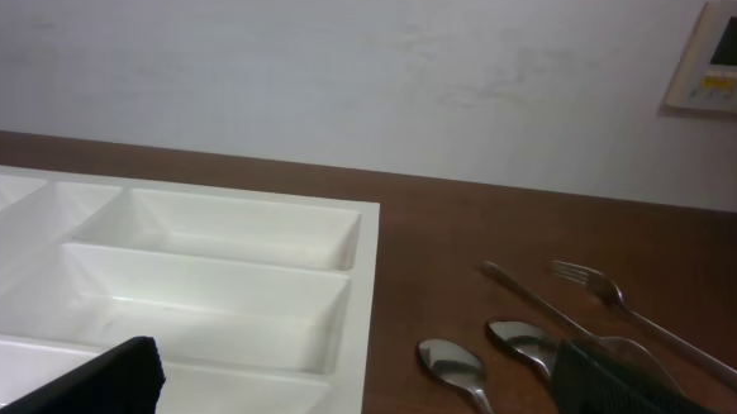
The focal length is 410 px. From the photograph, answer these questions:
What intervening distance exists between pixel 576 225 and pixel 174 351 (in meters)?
0.481

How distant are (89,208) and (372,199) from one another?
12.97 inches

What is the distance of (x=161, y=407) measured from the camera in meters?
0.251

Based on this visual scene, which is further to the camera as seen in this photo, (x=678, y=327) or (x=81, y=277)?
(x=678, y=327)

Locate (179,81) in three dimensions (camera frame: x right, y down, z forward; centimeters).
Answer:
(-28.1, -18.6, 59.5)

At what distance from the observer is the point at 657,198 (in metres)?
0.610

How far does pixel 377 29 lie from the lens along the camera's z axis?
54.1cm

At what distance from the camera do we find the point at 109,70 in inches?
23.41

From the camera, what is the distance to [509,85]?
21.94 inches

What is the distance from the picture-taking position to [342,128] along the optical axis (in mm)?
607

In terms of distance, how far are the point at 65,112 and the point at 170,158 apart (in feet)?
0.654

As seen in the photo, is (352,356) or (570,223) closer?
(352,356)

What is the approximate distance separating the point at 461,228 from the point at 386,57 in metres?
0.250

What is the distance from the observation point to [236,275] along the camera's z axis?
331mm

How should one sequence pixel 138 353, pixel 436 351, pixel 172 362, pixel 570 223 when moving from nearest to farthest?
1. pixel 138 353
2. pixel 172 362
3. pixel 436 351
4. pixel 570 223

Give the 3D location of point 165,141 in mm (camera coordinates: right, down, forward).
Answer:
(-324, -105, 640)

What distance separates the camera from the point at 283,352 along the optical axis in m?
0.316

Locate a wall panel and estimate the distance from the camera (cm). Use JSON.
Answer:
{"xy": [721, 57], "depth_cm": 51.3}
